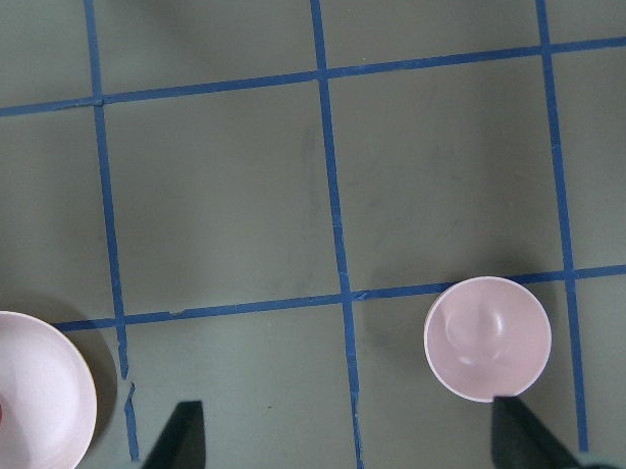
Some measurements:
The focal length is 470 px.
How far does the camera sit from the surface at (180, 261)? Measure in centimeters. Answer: 50.2 centimeters
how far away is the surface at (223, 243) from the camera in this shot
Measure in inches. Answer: 19.7 inches
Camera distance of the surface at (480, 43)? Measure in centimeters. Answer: 49.7 centimeters
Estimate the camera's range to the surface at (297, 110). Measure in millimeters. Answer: 501 millimeters
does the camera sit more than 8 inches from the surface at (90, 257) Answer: yes
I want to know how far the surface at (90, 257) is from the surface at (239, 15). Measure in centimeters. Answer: 30.1 centimeters
